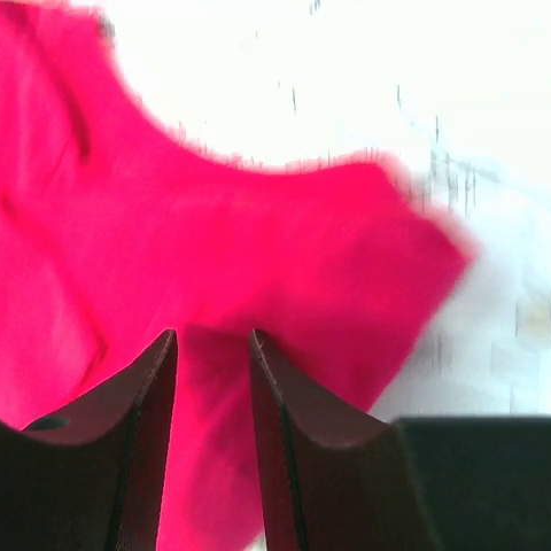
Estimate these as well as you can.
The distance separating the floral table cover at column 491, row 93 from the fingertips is 4.2 inches.
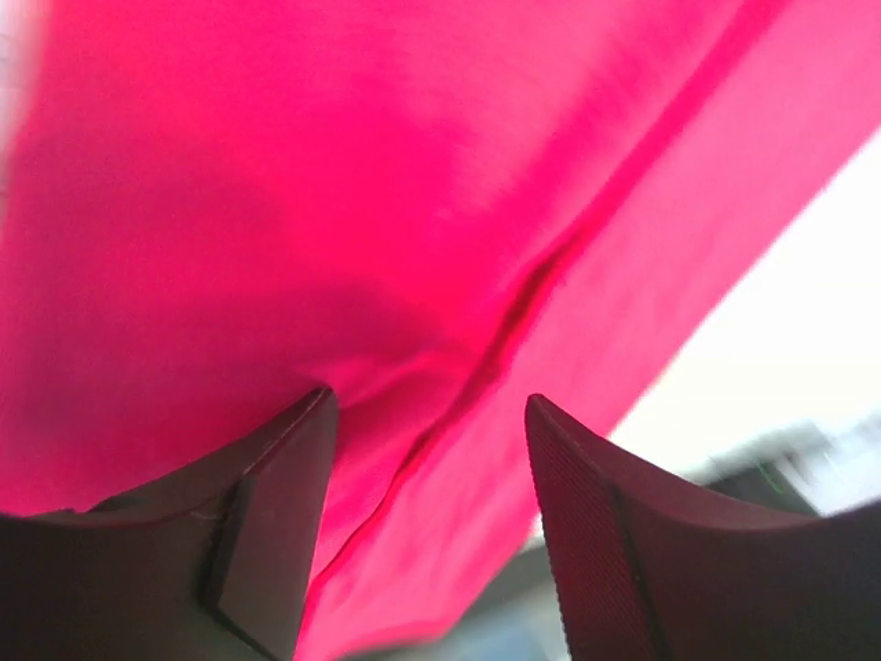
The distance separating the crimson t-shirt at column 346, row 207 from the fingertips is 2.4 inches.
